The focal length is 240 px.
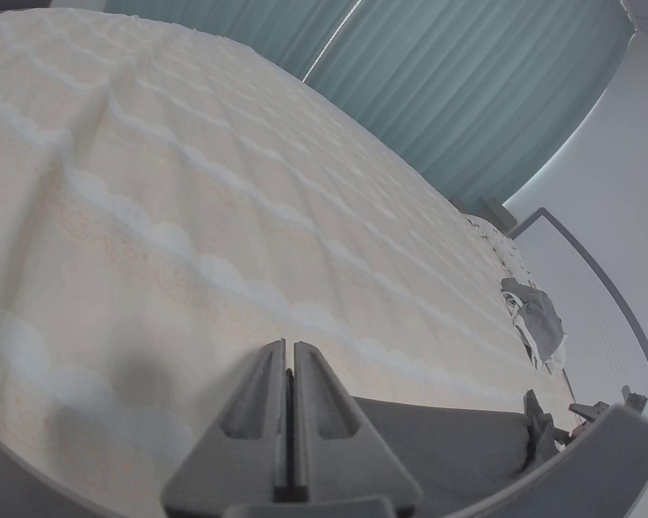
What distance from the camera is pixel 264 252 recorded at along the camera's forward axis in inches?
5.55

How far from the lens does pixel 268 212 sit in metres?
0.165

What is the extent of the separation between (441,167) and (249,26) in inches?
58.60

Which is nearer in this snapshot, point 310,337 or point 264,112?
point 310,337

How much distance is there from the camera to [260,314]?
0.116m

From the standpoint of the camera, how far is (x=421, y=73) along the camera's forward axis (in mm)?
1070

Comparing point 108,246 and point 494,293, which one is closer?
point 108,246

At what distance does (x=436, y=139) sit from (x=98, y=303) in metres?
1.686

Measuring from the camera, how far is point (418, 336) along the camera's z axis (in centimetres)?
20.3

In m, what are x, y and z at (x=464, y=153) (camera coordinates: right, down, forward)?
(0.961, -0.667, 1.383)

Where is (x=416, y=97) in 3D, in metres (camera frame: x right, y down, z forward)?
(0.580, -0.921, 1.165)

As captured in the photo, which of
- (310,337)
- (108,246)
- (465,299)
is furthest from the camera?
(465,299)

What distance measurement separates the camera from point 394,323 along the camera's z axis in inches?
7.46

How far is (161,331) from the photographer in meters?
0.079

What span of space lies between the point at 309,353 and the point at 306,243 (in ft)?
0.326

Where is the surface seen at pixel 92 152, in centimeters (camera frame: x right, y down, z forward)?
(-13.3, -5.8, 8.7)

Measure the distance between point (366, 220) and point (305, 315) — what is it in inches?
6.81

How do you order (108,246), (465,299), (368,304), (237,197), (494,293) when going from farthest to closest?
(494,293) > (465,299) > (368,304) > (237,197) > (108,246)

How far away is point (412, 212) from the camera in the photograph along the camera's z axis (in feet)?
1.511

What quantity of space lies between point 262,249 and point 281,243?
1.8 cm

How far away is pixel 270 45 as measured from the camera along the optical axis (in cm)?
97.8

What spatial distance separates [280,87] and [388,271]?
1.755ft
